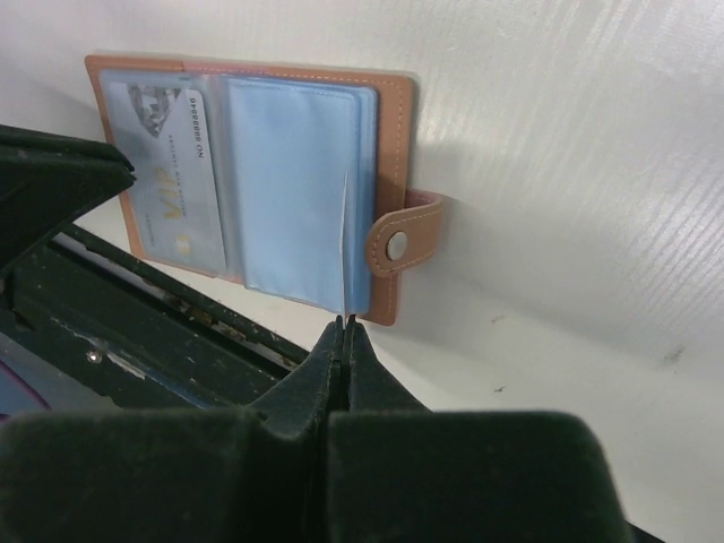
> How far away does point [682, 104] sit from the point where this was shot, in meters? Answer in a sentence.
In this image, the depth of point [682, 104] is roughly 0.124 m.
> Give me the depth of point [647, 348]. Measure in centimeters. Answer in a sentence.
In camera coordinates, point [647, 348] has a depth of 15.9 cm.
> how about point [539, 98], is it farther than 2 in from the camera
yes
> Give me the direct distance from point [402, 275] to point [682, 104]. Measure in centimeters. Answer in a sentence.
The distance separating point [402, 275] and point [682, 104] is roughly 11.0 cm.
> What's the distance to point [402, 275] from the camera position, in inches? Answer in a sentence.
The camera sees point [402, 275] at a depth of 7.4 in.
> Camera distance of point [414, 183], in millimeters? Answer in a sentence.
From the lens, point [414, 183] is about 168 mm away.
